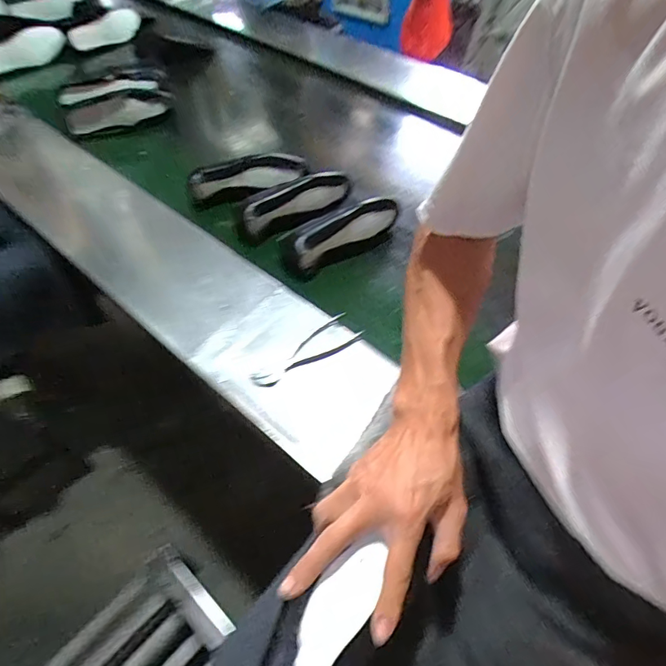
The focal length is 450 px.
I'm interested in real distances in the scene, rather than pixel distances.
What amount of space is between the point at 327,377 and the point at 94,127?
970mm

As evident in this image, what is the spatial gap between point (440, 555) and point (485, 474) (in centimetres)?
10.9

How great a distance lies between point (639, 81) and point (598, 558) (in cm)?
34.8

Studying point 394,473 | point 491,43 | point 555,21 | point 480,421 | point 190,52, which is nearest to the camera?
point 555,21

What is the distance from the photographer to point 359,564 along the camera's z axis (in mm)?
370

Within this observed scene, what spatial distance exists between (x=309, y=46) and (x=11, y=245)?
1.812 m

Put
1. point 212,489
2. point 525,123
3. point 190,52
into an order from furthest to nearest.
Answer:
point 190,52 → point 212,489 → point 525,123

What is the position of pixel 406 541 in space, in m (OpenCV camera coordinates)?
(0.058, 0.164, 0.352)

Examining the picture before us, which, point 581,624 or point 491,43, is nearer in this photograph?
point 581,624

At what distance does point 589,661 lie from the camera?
369 millimetres

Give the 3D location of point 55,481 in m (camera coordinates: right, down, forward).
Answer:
(-0.782, 0.419, 1.257)

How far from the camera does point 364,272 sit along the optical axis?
92.2 cm

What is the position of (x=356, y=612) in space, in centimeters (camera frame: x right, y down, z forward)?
(1.9, 22.4, 35.8)

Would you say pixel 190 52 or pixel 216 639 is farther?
pixel 190 52

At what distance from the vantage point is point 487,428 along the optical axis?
1.517ft

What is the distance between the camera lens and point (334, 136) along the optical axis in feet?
5.622

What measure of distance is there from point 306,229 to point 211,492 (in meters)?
0.869

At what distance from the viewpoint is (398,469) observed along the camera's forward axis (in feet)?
1.229

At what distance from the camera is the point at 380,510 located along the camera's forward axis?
356mm

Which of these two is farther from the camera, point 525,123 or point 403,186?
point 403,186

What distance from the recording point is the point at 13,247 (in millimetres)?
885

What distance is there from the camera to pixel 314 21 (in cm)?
231.3

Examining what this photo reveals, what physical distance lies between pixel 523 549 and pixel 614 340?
9.69 inches
